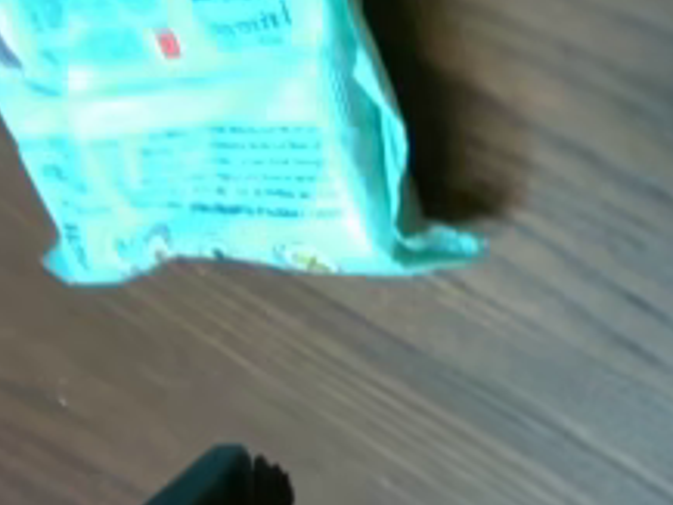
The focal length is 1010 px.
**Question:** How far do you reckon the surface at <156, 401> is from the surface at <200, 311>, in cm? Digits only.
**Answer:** 4

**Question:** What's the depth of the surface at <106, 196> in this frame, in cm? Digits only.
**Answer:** 22

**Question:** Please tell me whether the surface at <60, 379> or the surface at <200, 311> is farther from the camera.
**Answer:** surface at <60, 379>

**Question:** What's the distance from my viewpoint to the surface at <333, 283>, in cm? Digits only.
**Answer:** 23

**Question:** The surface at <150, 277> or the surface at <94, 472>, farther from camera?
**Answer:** surface at <94, 472>

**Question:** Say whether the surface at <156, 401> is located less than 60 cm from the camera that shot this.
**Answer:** Yes.

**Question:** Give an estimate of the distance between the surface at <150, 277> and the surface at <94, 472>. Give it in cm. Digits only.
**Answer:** 9

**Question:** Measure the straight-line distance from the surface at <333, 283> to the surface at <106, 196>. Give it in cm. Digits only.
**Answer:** 5

